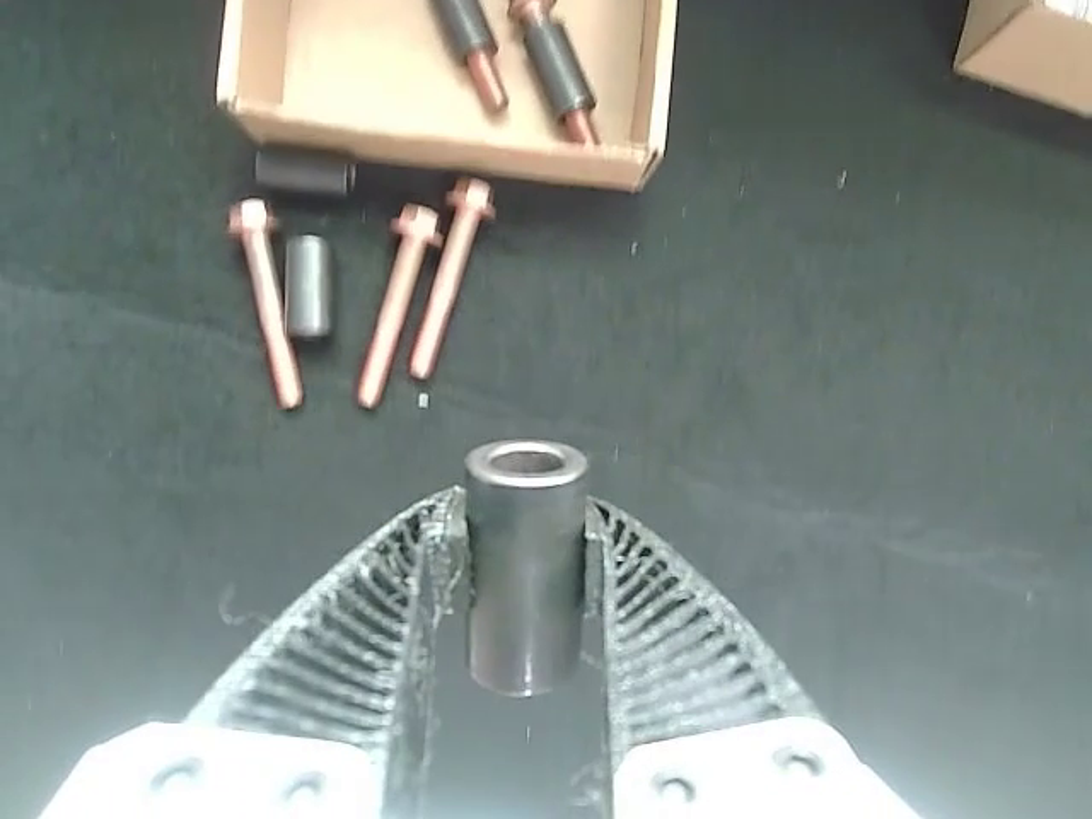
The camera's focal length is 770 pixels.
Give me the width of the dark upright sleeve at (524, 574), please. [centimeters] 2 cm, roughly.
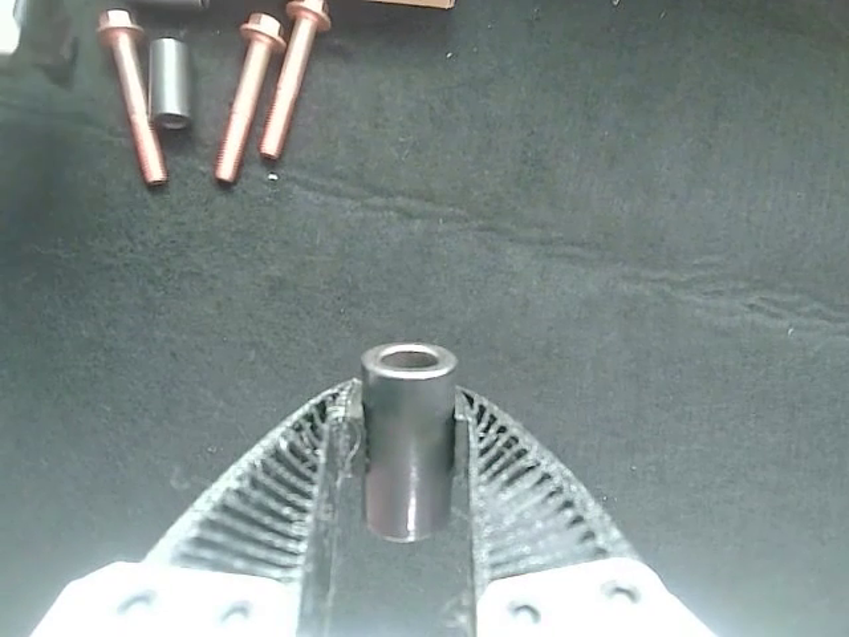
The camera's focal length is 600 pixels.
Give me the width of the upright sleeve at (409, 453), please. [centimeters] 2 cm, roughly.
